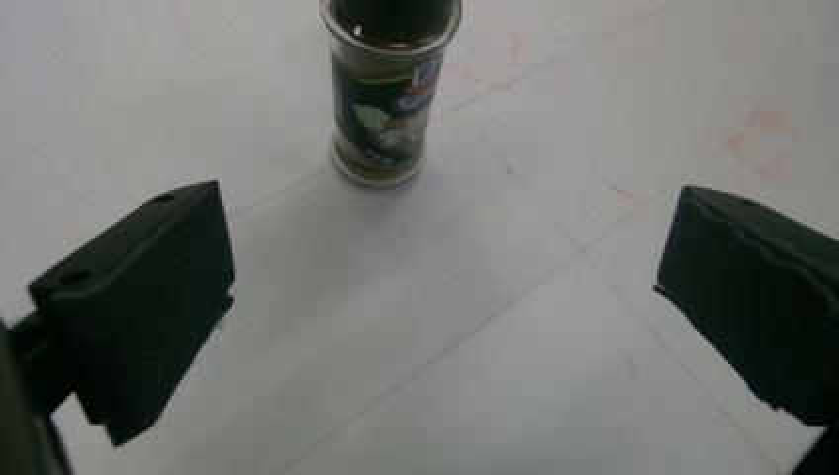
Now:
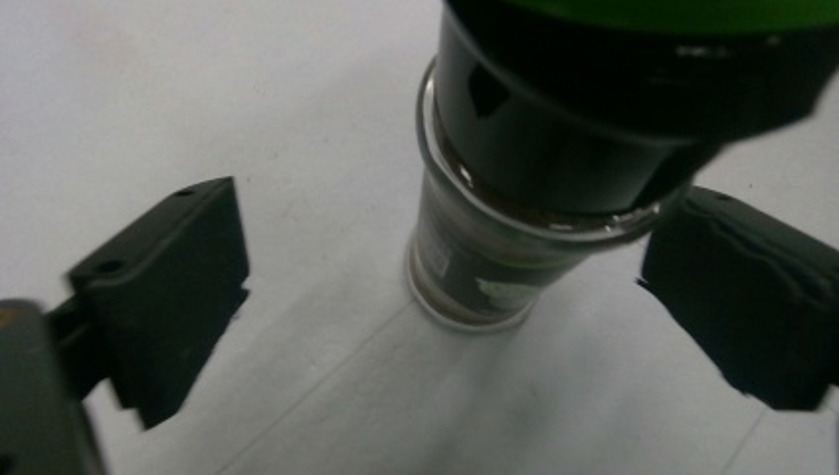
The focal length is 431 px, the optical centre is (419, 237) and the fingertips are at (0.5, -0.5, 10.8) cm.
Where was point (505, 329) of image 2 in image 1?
[408, 179]
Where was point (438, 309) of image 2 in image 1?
[346, 168]
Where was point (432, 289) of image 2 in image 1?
[342, 144]
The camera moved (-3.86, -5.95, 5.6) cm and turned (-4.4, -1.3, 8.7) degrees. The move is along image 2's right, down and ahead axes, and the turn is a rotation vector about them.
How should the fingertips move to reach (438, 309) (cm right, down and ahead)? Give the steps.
Match in image 1: (346, 168)
Lens distortion: small
With the camera's turn undone = (346, 168) rotated by (4.4, 1.3, -8.7) degrees = (343, 145)
Shift in y = 145 - 309 = -164 px
Pixels from centre = 145 - 237 = -92 px
Depth = (focal length · move down - pixels from centre · move ahead) / shift = (431 · (-5.95) - (-92) · 5.6) / (-164) = (-2564.45 - (-515.2)) / (-164) = -2049.25 / (-164) = 12.5 cm
Right of the camera = (x - centre x) · depth / focal length = (438 - 419) · 12.5 / 431 = 0.6 cm
Down from the camera = (y - centre y) · depth / focal length = (309 - 237) · 12.5 / 431 = 2.1 cm
From the fingertips = (right, down, depth) - fingertips = (0.6, 2.1, 12.5) - (0.5, -0.5, 10.8) = (0.1, 2.6, 1.7) cm
Would the fingertips close on that exact spot? no
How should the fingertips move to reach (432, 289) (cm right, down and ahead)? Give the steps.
Match in image 1: (342, 144)
Lens distortion: small
With the camera's turn undone = (342, 144) rotated by (4.4, 1.3, -8.7) degrees = (335, 122)
Shift in y = 122 - 289 = -167 px
Pixels from centre = 122 - 237 = -115 px
Depth = (focal length · move down - pixels from centre · move ahead) / shift = (431 · (-5.95) - (-115) · 5.6) / (-167) = (-2564.45 - (-644)) / (-167) = -1920.45 / (-167) = 11.5 cm
Right of the camera = (x - centre x) · depth / focal length = (432 - 419) · 11.5 / 431 = 0.3 cm
Down from the camera = (y - centre y) · depth / focal length = (289 - 237) · 11.5 / 431 = 1.4 cm
From the fingertips = (right, down, depth) - fingertips = (0.3, 1.4, 11.5) - (0.5, -0.5, 10.8) = (-0.2, 1.9, 0.7) cm
Would the fingertips close on that exact spot? no
